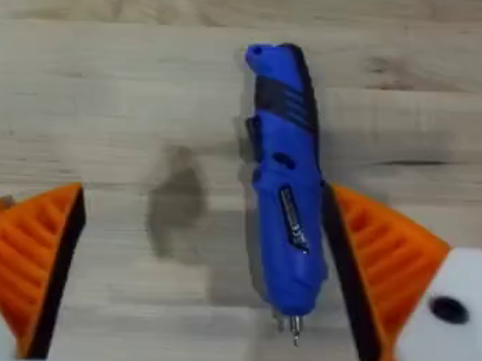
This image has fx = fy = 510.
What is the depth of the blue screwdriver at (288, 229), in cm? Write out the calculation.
Real size ≈ 23.6 cm
Edges: (276, 46), (297, 344)
Size in the image = √((297 − 276)² + (344 − 46)²) = 299 px
Distance = focal length × real size / size in the image = 510 × 23.6 / 299 = 40.3 cm
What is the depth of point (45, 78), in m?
0.419
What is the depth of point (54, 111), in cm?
41.8
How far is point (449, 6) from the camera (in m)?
0.419
